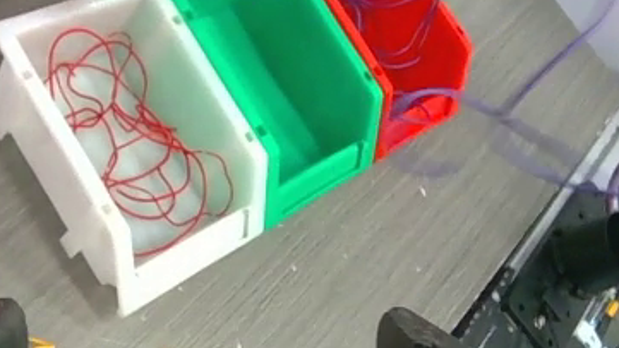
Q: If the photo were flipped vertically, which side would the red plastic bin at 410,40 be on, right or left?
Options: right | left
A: right
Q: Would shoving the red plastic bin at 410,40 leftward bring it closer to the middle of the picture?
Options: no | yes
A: yes
